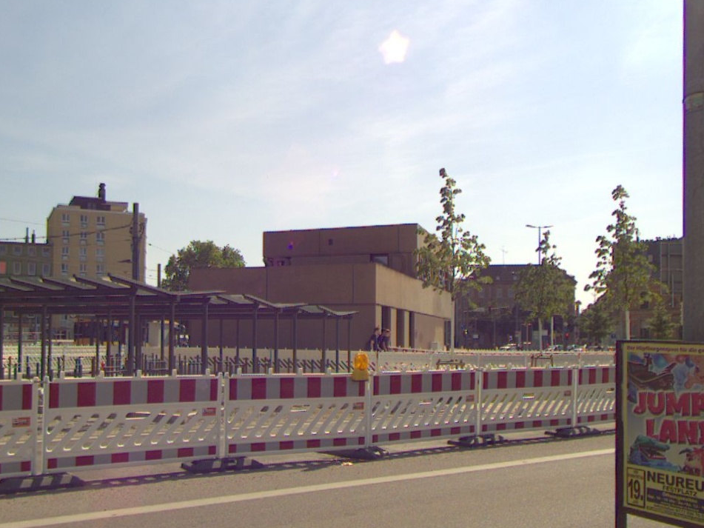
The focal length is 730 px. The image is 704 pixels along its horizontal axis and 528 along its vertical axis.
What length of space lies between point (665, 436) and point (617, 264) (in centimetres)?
2058

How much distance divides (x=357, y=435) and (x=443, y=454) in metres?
1.17

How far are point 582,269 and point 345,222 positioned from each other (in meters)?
19.9

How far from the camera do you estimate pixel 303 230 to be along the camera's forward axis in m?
42.4

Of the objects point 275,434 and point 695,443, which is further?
point 275,434

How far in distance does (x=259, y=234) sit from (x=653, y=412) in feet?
131

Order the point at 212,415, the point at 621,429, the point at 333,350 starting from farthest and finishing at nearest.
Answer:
1. the point at 333,350
2. the point at 212,415
3. the point at 621,429

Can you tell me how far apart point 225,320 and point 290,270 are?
3.88 meters

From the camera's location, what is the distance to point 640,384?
4014mm

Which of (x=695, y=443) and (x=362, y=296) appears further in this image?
(x=362, y=296)

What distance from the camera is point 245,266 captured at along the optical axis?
33378 millimetres

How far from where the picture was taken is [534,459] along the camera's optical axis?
8.70 m

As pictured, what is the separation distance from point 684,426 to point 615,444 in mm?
395

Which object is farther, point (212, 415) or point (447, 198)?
point (447, 198)

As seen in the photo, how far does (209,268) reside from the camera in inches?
1332

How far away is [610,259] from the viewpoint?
24.3 m

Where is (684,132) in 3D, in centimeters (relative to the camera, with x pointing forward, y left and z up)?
(411, -168, 64)

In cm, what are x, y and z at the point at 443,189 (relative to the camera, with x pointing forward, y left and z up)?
(2060, -239, 192)

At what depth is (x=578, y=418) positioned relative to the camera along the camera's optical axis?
12.5 m

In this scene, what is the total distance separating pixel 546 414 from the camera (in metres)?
12.1

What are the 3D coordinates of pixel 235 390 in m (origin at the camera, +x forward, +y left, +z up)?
(8.58, 1.40, -1.45)

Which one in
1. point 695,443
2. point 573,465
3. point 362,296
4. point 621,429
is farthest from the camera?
point 362,296

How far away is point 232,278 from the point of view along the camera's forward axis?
33.5 meters
